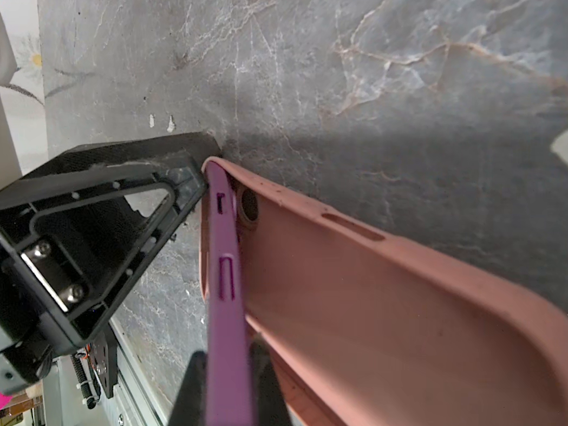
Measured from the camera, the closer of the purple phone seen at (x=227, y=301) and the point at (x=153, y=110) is the purple phone seen at (x=227, y=301).
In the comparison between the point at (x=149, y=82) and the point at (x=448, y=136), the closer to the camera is the point at (x=448, y=136).
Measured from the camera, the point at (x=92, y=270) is 14.8 cm away.
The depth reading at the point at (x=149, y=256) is 14.6 cm.
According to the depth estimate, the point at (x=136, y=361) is 33.2 cm from the camera.
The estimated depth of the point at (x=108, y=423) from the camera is 43.4 cm.
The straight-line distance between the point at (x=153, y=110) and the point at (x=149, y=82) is 1.9 cm.
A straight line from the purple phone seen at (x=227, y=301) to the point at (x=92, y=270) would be 9.1 cm long.
